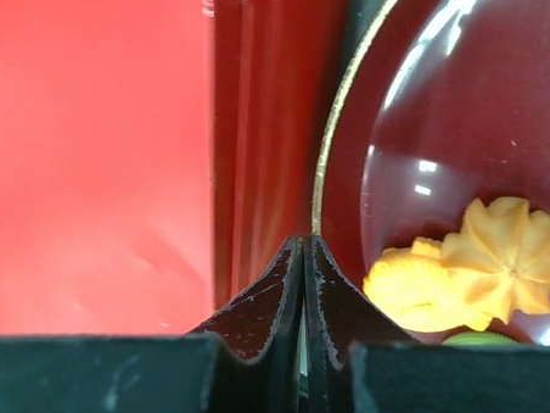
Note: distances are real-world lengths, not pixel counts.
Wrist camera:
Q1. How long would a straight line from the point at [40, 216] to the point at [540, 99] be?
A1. 17 cm

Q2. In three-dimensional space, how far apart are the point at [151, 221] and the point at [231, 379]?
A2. 12 cm

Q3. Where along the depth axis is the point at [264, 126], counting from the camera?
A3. 14 cm

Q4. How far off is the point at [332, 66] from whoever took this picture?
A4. 17 cm

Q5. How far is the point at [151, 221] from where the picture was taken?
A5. 15 cm

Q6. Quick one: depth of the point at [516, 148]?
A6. 15 cm

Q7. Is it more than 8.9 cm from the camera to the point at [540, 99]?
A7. yep

